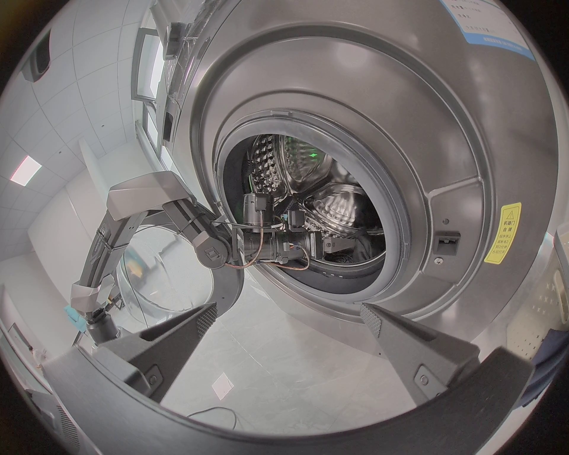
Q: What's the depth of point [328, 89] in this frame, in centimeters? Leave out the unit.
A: 8.3
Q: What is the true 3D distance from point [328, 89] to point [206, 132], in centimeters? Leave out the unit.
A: 19.2
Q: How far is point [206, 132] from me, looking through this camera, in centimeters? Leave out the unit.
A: 19.5
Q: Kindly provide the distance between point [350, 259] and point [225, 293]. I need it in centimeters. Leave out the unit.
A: 34.0
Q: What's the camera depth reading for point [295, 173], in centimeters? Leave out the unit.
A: 52.1
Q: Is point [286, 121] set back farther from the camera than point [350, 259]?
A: nope
